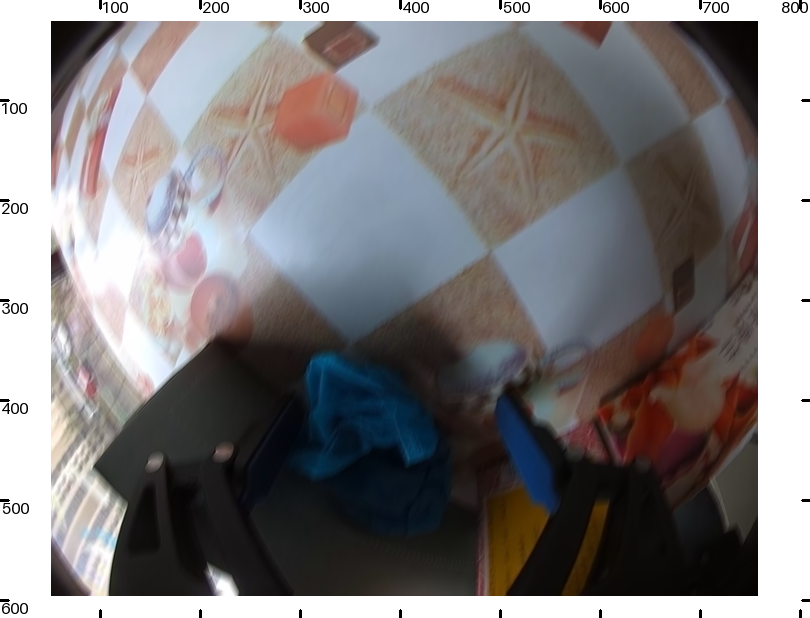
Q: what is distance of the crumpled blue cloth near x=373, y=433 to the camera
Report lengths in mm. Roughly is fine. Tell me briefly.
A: 84 mm.
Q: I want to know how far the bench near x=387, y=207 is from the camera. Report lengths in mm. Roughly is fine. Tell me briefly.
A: 69 mm, roughly.
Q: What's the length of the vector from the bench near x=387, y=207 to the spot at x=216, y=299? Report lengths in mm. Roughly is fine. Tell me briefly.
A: Around 79 mm.
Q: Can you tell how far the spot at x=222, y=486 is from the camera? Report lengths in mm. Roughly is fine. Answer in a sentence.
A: It's 49 mm away.
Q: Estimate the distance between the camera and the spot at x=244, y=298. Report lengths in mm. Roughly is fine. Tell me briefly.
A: 91 mm, roughly.
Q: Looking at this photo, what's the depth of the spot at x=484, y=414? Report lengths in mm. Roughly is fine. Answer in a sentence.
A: The camera is 103 mm from the spot at x=484, y=414.
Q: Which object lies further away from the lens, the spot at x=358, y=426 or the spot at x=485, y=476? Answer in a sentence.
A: My answer is the spot at x=485, y=476.
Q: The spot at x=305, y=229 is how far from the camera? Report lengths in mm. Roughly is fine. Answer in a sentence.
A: That's 75 mm.
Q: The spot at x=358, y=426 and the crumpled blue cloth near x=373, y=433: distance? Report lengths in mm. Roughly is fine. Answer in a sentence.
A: It's about 5 mm.
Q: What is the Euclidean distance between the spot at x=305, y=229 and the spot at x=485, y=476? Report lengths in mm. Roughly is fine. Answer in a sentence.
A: That's roughly 145 mm.
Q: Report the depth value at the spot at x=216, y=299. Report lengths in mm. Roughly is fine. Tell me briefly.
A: Around 93 mm.
